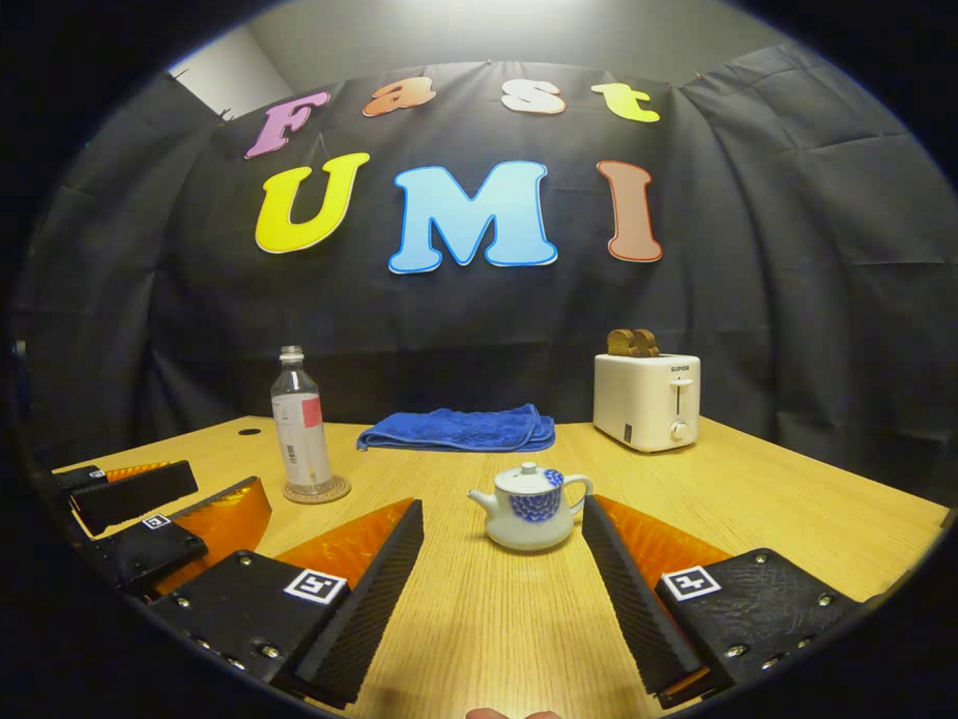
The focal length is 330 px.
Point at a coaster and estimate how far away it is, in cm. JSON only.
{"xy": [340, 489], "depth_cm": 35.1}
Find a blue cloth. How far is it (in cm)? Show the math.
Location: (515, 429)
Opposite edges: (370, 427), (553, 427)
Size in the image = 553 - 370 = 183 px
Physical size: about 33.9 cm
Distance = focal length * physical size / size in the image = 330 * 33.9 / 183 = 61.1 cm
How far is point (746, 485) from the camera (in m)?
0.300
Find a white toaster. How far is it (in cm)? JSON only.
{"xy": [648, 387], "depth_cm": 45.2}
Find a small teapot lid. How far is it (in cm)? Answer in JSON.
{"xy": [533, 479], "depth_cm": 25.9}
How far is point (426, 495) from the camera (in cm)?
36.2
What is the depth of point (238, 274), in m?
0.611
